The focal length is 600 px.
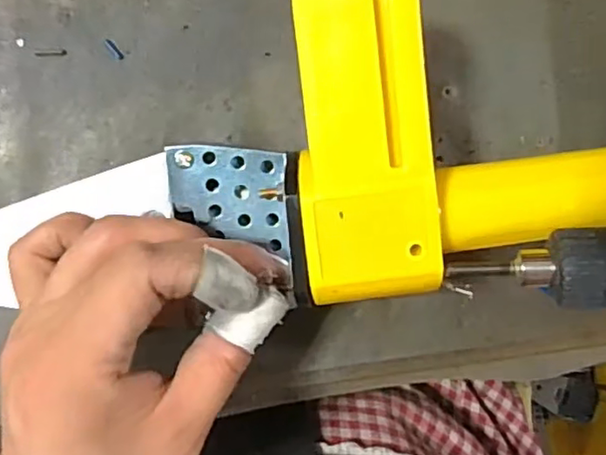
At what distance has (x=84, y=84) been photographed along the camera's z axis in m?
0.24

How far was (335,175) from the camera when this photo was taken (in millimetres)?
204

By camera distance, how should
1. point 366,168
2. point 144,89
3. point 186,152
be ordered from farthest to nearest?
point 144,89
point 186,152
point 366,168

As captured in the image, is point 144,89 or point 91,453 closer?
point 91,453

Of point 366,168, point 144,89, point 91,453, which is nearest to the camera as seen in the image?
point 91,453

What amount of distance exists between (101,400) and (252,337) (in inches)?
1.95

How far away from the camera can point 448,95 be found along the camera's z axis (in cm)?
26.0

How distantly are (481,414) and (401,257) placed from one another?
20.5 cm

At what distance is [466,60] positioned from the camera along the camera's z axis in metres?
0.26

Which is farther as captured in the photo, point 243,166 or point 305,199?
point 243,166

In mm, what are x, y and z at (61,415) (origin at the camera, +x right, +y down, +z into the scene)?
(-67, 51, 179)

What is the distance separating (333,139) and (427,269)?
0.06 m

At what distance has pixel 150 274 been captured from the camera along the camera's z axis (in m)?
0.18

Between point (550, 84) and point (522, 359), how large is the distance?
0.13m

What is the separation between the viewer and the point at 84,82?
24.5 cm

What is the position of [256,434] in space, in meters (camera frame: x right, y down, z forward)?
(-0.021, 0.096, 0.297)

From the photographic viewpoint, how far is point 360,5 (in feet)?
0.62

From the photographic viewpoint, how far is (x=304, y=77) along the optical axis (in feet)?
0.65

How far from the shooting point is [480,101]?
0.26 meters

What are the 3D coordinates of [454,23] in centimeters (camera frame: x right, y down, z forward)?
(6.8, -9.2, 25.8)

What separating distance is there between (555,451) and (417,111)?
1.06 m

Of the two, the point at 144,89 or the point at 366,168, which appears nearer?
the point at 366,168

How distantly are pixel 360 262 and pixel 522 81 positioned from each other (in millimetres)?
124
